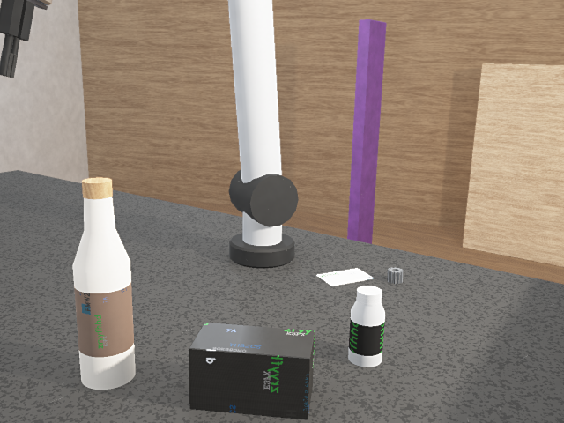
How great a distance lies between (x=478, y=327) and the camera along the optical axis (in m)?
0.803

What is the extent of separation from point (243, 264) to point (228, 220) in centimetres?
31.0

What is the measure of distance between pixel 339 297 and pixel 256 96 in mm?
361

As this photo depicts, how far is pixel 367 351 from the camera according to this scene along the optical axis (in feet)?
2.251

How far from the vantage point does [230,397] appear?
1.941 ft

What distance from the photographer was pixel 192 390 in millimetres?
596

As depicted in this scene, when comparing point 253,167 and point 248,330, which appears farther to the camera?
point 253,167

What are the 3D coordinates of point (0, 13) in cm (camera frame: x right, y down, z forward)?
(-38.4, -27.0, 78.4)

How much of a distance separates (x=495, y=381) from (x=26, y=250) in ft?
2.806

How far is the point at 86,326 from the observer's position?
24.33 inches

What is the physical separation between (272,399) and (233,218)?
30.49 inches

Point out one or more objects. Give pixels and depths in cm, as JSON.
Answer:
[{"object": "gear", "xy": [395, 275], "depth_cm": 95.3}, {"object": "card", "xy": [345, 277], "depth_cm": 98.1}, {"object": "bottle", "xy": [103, 293], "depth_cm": 60.8}]

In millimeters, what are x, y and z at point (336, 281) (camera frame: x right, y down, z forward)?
(92, 119, 960)

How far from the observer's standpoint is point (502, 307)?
873 millimetres

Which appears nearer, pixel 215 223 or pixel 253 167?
pixel 253 167

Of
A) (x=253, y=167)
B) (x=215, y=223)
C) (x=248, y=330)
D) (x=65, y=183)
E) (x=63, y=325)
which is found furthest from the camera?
(x=65, y=183)

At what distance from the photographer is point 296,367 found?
1.879 feet

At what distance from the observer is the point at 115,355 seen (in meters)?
0.631
